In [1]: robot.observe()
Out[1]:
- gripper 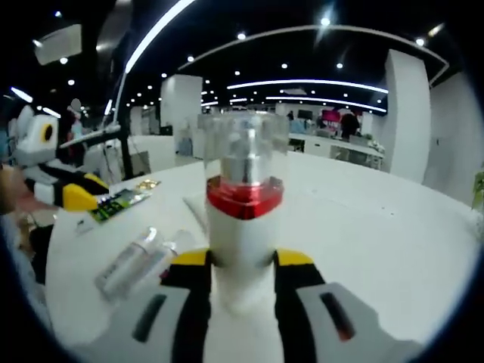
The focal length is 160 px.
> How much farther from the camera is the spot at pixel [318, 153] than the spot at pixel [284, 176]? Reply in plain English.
Roughly 1542 mm.
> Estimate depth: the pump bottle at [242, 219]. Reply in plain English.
Roughly 78 mm from the viewpoint.
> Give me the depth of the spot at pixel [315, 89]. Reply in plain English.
Around 4602 mm.
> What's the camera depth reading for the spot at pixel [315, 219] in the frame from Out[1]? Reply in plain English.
Somewhere near 275 mm.
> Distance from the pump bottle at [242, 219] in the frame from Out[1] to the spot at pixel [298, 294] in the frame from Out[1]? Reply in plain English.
It comes to 48 mm.
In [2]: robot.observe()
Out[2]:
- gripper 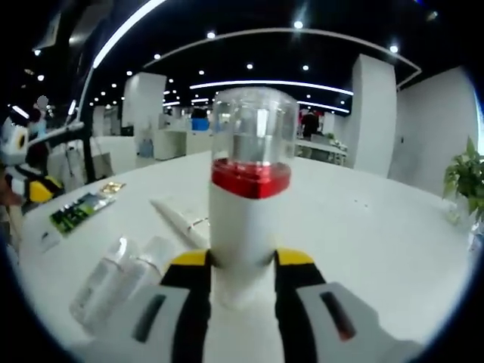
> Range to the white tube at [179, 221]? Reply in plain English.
Estimated at 199 mm.
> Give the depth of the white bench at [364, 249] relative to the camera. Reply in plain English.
That's 181 mm.
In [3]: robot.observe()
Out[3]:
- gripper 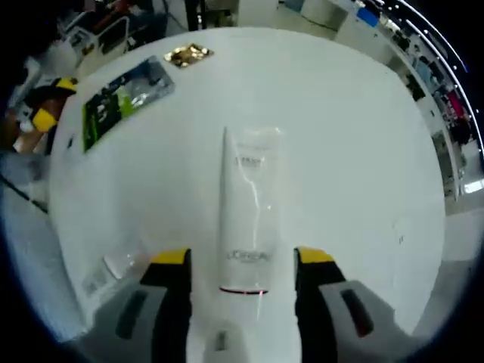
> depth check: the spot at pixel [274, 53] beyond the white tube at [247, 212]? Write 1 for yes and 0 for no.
1
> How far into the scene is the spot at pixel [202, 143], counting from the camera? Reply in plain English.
It's 154 mm away.
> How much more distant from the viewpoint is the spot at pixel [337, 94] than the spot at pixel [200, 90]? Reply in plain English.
About 27 mm further away.
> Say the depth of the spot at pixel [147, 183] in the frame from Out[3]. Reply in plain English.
That's 139 mm.
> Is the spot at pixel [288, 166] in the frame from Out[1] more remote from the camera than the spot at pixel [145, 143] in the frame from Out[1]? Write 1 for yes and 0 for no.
0
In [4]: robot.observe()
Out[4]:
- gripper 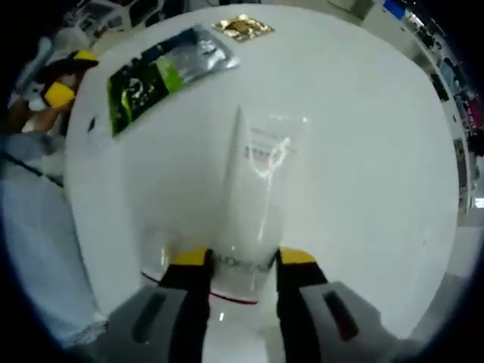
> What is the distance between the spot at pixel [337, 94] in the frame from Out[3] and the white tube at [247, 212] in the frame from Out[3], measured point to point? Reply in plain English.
About 230 mm, straight-line.
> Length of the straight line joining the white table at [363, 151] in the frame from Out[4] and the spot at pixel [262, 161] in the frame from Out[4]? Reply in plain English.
roughly 118 mm
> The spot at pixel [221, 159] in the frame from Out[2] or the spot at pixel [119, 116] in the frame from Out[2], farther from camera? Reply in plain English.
Looks like the spot at pixel [119, 116] in the frame from Out[2].
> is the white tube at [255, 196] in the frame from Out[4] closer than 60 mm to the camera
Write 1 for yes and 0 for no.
0
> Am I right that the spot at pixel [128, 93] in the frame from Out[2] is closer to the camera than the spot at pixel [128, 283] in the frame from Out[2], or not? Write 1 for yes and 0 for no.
0
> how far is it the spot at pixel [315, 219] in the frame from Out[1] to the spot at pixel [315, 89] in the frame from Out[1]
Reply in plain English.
The distance is about 5991 mm.
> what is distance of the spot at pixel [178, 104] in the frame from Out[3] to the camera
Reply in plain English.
Maybe 161 mm.
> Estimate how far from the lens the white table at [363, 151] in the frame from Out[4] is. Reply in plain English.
Estimated at 133 mm.
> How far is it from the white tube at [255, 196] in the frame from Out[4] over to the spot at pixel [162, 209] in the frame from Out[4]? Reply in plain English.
83 mm or so.
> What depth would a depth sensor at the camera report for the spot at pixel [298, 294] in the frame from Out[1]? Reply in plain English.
It's 56 mm away.
